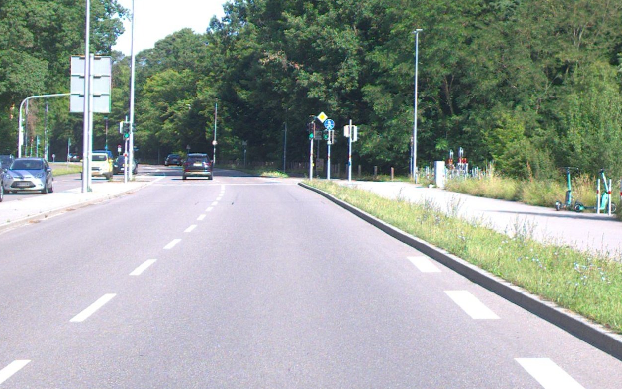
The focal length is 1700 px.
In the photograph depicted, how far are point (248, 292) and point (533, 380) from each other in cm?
761

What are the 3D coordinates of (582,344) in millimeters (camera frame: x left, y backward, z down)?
(-2153, -13468, 1186)

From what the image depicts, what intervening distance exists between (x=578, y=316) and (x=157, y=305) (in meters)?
4.60

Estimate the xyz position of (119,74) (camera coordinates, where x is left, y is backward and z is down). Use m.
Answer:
(7.28, -64.34, -4.53)

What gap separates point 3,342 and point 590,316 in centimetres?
498

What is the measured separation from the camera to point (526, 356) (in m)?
12.8

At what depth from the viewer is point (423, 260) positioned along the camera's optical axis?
23742mm

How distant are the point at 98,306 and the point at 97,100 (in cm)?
4772

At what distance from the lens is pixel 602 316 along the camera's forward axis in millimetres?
14139

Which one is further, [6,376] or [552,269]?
[552,269]

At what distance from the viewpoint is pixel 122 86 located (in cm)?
6439

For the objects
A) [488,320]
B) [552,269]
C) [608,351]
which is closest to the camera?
[608,351]

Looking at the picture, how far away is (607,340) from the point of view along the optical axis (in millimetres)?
13314

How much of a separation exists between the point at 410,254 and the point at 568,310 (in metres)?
9.81

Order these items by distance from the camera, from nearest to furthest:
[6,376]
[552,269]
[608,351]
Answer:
[6,376] → [608,351] → [552,269]

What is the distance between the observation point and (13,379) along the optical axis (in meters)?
11.6

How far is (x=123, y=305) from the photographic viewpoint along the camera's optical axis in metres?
17.2

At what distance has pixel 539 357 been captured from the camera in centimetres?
1267

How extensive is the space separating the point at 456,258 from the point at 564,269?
426 centimetres

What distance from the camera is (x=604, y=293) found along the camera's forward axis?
50.1ft

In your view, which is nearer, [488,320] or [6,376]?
[6,376]

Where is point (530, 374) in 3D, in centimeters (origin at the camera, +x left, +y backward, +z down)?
(-151, -1168, 123)
